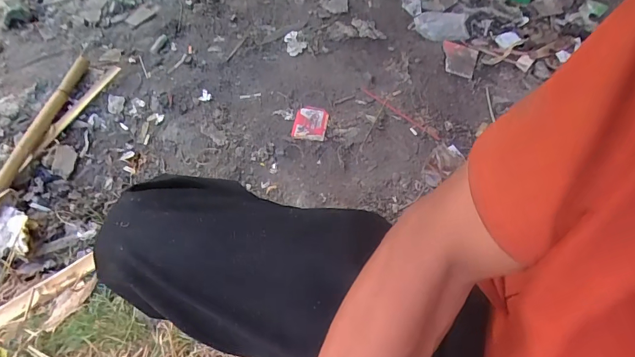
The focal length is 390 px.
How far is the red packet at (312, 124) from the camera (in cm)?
94.2
